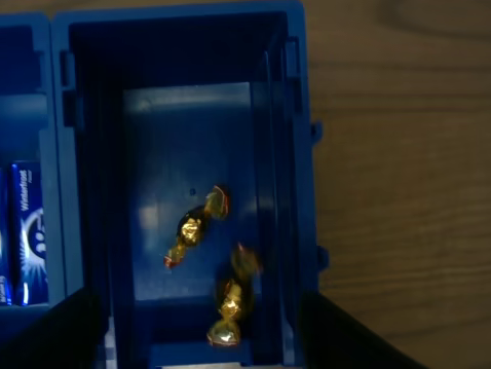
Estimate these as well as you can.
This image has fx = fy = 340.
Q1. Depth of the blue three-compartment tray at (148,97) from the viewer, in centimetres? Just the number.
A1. 20.9

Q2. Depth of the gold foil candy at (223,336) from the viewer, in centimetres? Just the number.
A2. 18.4

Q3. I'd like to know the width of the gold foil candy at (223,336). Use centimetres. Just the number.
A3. 1.8

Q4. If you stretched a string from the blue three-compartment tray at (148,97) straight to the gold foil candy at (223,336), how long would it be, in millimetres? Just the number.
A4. 147

